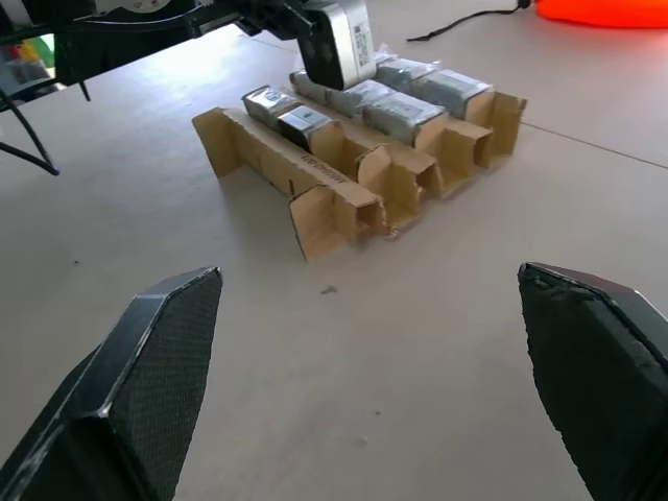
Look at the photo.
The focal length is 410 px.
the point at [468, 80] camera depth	27.9 cm
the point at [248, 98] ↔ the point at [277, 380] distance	22.5 cm
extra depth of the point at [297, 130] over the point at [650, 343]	21.2 cm
